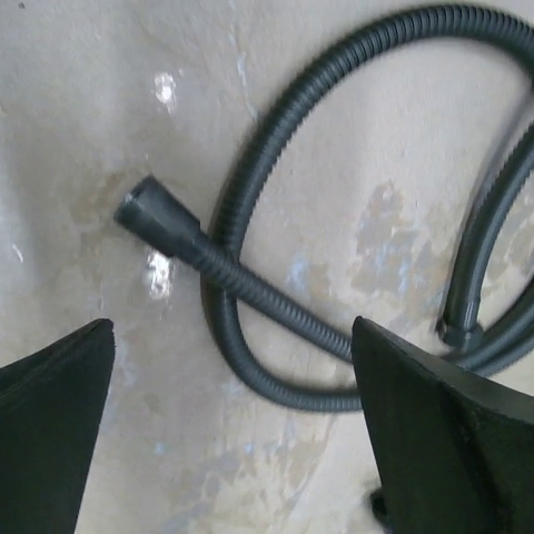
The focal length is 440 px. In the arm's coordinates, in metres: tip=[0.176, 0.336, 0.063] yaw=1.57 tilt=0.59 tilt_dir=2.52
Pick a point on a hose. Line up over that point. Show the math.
Hose: at (149, 211)
Going straight down, the gripper lands at: (188, 269)
Error right in the picture ≈ -0.018 m
Error up in the picture ≈ 0.033 m
Picture right, in the arm's axes = (cos(yaw), sin(yaw)) = (cos(1.57), sin(1.57)) = (0.001, 1.000)
Picture up, in the arm's axes = (-sin(yaw), cos(yaw)) = (-1.000, 0.001)
Move = error right × picture right + error up × picture up = -0.018 × (0.001, 1.000) + 0.033 × (-1.000, 0.001) = (-0.033, -0.018) m
Goal = tip + move = (0.176, 0.336) + (-0.033, -0.018) = (0.143, 0.318) m
Distance to move = √((-0.033)² + (-0.018)²) = 0.038 m
Lined up before the move (within 0.02 m)? 0.038 ≥ 0.02, so no
